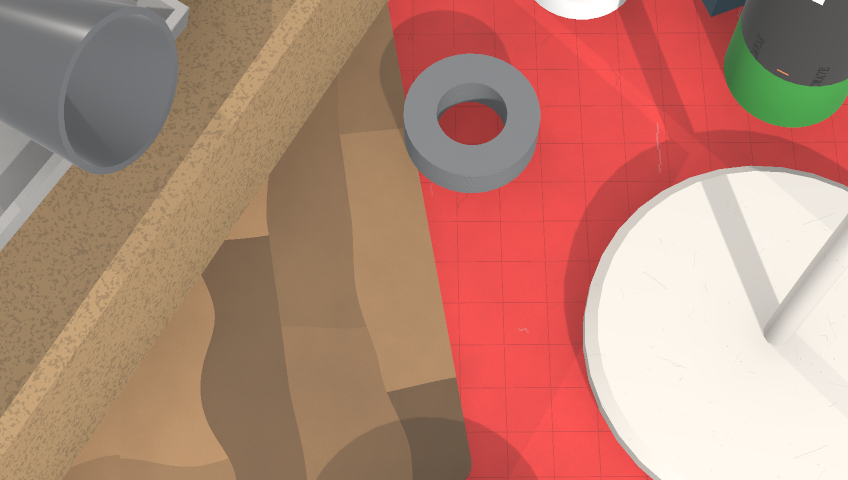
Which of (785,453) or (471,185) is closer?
(785,453)

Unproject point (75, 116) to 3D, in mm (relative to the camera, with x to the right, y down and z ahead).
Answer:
(-146, -52, 594)

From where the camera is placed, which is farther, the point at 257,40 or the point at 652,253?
the point at 257,40

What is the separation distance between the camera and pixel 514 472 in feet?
1.965

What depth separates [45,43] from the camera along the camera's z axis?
0.537 m

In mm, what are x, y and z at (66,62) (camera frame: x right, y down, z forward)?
(-133, -66, 529)

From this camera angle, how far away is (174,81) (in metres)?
0.586

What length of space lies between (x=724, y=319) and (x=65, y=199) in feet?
0.979

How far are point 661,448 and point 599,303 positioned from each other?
67 mm

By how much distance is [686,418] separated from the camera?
0.590 metres

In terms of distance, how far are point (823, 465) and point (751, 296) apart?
0.077 meters

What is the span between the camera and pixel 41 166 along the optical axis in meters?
0.603

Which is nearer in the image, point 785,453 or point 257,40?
point 785,453

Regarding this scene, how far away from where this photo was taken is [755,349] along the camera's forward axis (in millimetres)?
601

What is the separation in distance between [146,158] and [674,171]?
0.797ft

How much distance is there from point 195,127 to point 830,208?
290mm

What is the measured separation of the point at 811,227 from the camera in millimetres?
623

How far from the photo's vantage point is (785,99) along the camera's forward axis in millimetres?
639

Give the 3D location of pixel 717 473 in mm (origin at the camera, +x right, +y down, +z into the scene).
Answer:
(120, 96, 581)

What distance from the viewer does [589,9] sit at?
0.676 meters

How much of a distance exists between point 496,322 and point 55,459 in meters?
0.195
